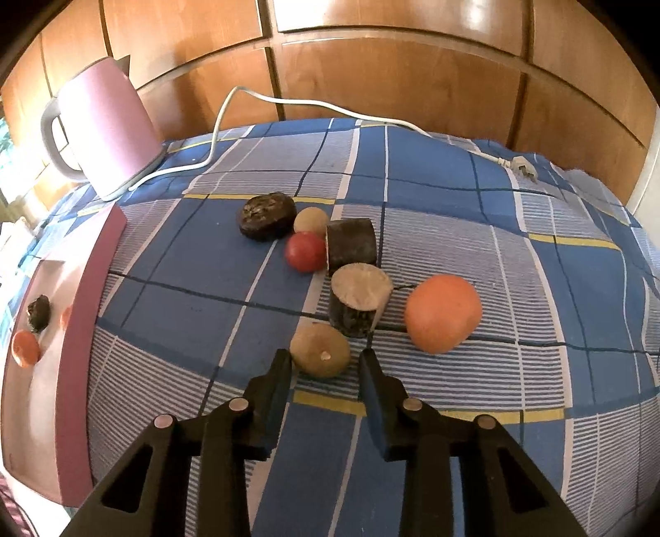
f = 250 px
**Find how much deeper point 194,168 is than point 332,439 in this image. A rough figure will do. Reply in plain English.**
Looks like 0.17 meters.

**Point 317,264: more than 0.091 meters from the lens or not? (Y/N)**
Y

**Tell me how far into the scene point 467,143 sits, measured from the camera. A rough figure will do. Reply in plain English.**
Depth: 0.27 meters.

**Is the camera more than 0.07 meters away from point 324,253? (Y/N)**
Y

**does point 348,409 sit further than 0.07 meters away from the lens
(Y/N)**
Y

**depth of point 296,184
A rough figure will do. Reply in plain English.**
Roughly 0.22 meters from the viewpoint.

